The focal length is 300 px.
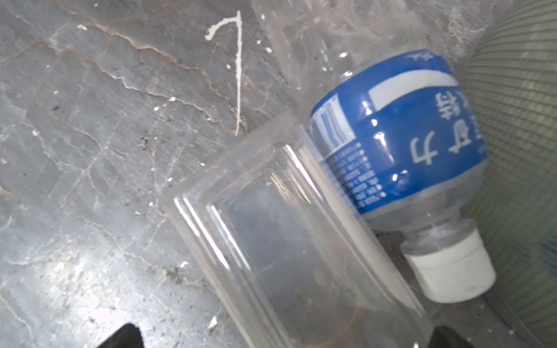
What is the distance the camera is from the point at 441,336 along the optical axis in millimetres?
86

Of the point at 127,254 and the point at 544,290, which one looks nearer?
the point at 544,290

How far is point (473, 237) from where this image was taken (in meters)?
0.12

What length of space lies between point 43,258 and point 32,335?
1.27 inches

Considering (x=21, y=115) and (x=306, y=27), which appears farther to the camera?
(x=21, y=115)

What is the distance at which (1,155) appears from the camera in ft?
0.50

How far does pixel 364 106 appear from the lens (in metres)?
0.10

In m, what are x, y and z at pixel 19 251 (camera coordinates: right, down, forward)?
(-0.125, 0.035, 0.147)

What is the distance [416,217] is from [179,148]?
0.12 meters

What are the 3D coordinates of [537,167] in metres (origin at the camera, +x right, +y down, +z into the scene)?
(0.099, -0.002, 0.109)

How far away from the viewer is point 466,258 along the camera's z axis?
0.11 m

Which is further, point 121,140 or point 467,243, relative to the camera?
point 121,140

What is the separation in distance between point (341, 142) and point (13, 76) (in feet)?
0.57

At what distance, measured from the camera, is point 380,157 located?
0.342 feet

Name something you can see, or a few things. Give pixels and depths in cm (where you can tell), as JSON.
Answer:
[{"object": "blue label", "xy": [395, 134], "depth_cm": 10.2}, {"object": "clear square bottle", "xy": [296, 247]}]

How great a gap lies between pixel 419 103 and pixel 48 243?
6.96 inches

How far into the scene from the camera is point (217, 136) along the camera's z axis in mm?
161

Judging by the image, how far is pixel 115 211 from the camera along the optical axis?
152 mm
